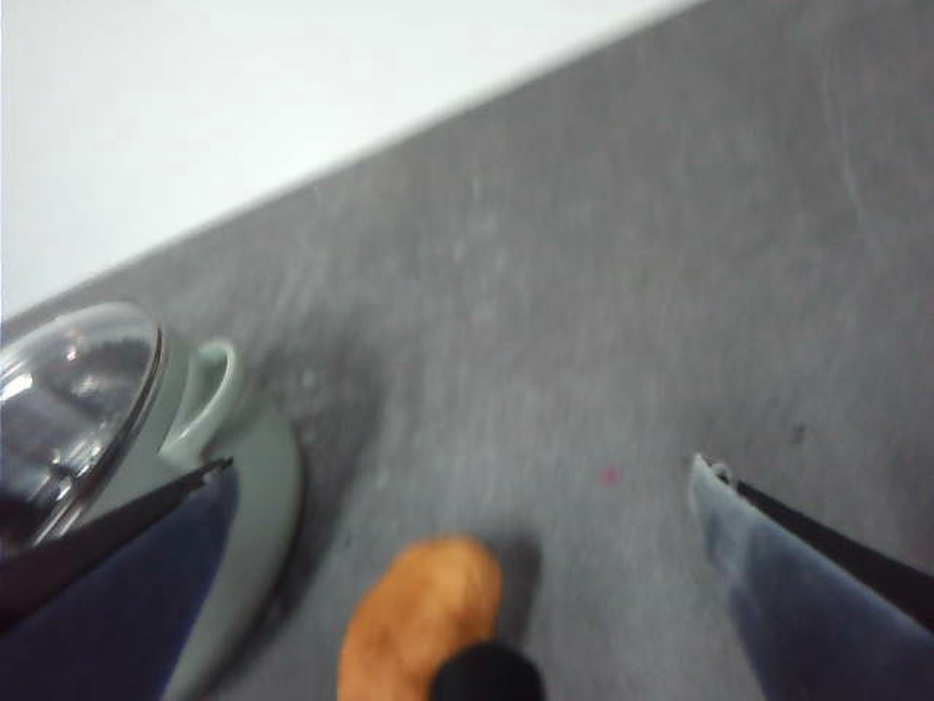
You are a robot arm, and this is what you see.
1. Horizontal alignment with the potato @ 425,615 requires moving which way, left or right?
left
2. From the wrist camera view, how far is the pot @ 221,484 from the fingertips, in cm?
4.9 cm
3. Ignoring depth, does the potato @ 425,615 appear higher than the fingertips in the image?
no
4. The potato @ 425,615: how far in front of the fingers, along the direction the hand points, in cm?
9.9 cm
